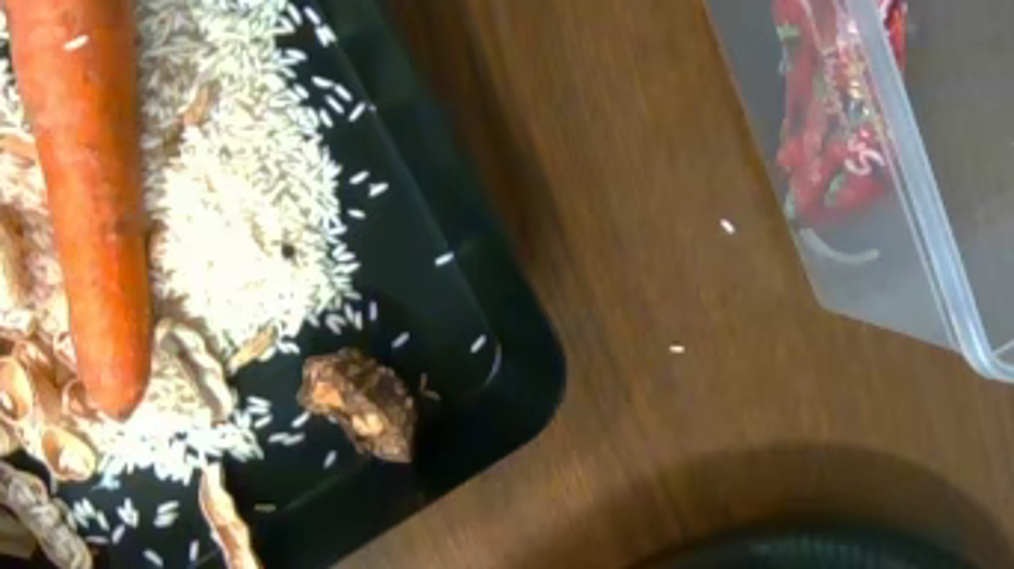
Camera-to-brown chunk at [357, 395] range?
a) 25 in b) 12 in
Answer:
b
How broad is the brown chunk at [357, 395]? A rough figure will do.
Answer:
1 in.
